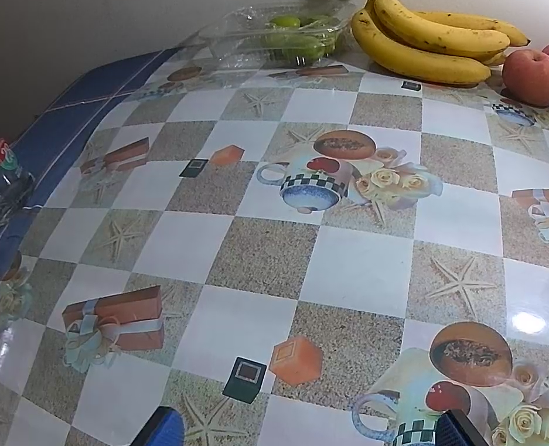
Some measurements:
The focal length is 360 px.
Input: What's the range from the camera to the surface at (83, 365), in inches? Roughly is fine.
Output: 9 inches.
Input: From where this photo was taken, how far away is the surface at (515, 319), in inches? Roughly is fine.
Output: 7 inches.
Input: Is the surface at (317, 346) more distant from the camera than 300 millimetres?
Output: No.
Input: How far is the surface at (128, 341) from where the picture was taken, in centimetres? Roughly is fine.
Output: 22 centimetres.
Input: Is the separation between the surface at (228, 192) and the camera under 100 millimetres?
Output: No.
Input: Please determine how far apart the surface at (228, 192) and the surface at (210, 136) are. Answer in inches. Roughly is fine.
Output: 4 inches.
